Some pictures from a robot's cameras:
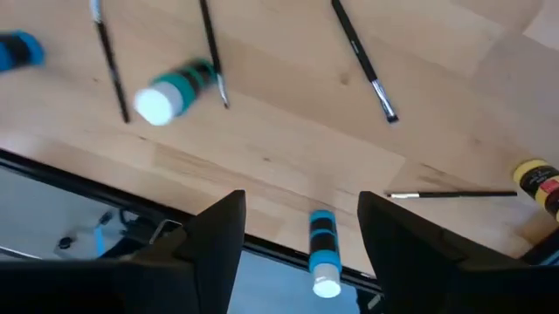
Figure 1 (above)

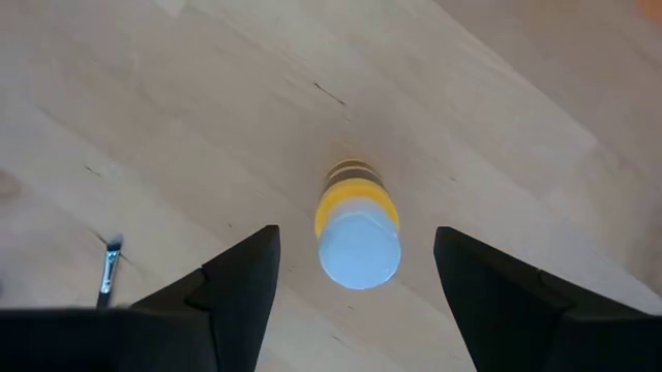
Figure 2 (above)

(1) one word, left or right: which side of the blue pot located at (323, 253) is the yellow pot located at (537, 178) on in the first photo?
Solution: right
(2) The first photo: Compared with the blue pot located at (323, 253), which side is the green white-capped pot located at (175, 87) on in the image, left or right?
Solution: left
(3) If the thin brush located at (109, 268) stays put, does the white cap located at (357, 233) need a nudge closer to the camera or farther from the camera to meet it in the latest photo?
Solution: farther
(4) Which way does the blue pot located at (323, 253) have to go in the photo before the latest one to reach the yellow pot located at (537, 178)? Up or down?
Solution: up
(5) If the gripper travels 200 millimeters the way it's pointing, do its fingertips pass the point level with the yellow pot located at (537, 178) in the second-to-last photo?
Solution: yes
